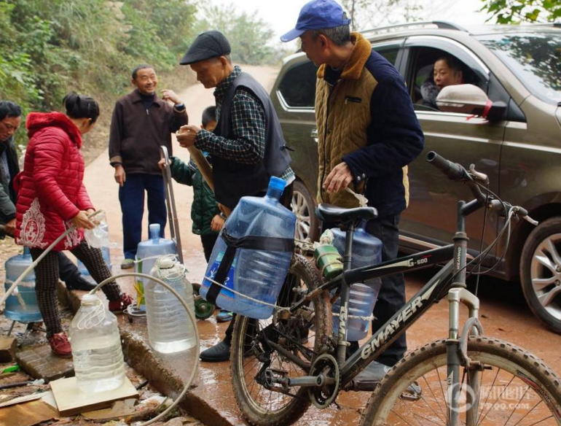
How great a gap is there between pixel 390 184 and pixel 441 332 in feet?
5.30

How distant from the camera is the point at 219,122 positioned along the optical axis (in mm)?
3473

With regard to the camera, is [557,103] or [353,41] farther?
[557,103]

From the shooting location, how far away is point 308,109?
5859 mm

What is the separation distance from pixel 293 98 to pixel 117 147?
1.85 metres

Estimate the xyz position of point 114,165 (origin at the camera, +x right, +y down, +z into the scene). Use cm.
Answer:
(-160, -45, 572)

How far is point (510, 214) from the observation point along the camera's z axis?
6.95 feet

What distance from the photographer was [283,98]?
247 inches

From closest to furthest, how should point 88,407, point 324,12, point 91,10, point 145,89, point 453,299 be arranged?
point 453,299
point 324,12
point 88,407
point 145,89
point 91,10

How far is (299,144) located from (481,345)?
4020 mm

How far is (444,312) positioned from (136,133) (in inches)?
128

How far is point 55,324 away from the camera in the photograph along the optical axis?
13.7 ft

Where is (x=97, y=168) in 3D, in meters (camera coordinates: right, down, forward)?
(-3.97, -0.96, 12.92)

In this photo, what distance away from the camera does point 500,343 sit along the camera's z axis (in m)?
2.03

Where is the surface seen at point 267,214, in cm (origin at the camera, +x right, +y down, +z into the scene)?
(-6, 1, 289)

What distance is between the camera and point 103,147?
15062 mm

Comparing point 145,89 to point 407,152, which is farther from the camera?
point 145,89

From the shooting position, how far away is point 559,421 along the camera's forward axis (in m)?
1.91

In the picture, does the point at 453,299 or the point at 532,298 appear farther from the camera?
the point at 532,298

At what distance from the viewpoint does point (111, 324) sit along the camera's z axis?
3680 mm

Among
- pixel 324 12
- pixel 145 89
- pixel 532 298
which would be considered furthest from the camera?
pixel 145 89

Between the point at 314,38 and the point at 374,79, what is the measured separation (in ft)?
1.16

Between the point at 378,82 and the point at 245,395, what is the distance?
1717 mm
